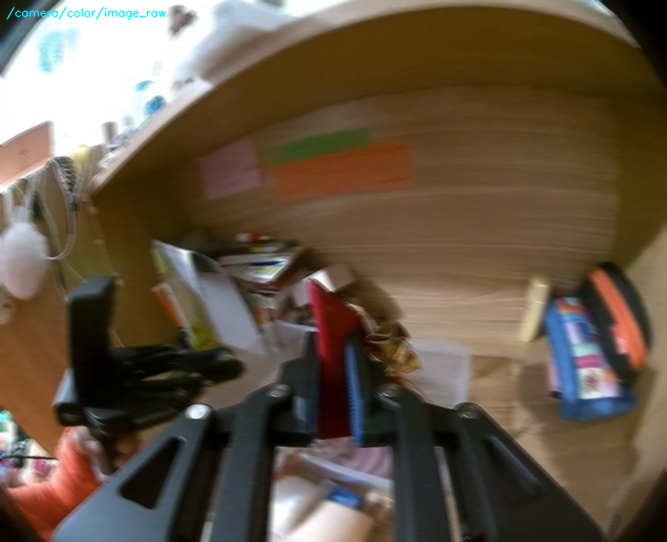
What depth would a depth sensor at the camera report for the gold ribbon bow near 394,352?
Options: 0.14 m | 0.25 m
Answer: 0.14 m
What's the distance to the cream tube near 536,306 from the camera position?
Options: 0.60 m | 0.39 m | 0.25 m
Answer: 0.25 m
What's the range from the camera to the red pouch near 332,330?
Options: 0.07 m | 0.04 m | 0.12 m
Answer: 0.12 m
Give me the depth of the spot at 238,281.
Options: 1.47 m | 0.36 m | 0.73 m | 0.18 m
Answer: 0.36 m
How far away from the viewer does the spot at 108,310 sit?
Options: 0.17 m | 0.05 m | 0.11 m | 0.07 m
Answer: 0.17 m
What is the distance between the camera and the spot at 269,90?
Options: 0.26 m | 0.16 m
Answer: 0.16 m
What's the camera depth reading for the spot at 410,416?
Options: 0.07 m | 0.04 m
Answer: 0.07 m
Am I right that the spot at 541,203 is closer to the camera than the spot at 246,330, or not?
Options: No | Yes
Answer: Yes
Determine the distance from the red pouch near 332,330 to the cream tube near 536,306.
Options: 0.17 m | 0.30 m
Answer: 0.30 m
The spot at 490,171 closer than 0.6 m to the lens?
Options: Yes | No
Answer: Yes
